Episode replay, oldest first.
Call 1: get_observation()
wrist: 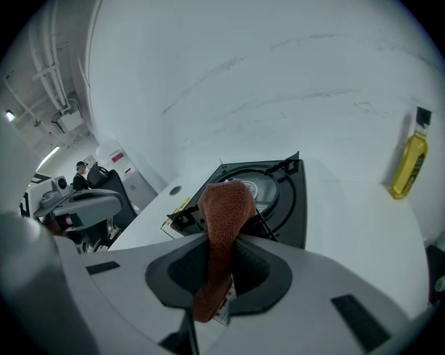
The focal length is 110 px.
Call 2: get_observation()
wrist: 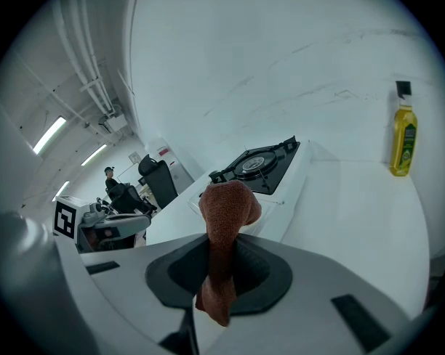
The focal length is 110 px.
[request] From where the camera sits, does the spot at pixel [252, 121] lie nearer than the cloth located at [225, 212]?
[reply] no
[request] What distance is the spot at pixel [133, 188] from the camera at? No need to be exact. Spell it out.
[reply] sixty-two inches
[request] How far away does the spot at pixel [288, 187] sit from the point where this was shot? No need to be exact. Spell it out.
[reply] seven inches
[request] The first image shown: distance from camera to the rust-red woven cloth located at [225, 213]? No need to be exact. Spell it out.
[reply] four inches
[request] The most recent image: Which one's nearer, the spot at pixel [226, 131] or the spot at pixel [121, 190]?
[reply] the spot at pixel [226, 131]
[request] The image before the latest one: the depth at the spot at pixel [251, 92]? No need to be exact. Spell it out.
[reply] eight inches
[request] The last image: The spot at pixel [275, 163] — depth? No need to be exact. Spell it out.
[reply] ten inches
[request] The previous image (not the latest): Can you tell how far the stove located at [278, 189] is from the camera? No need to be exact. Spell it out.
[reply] six inches
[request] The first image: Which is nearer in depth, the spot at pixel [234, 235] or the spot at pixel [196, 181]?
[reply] the spot at pixel [234, 235]
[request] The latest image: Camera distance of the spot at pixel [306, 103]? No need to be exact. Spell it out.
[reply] nine inches
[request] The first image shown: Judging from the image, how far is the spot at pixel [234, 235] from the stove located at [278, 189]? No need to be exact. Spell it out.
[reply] five inches
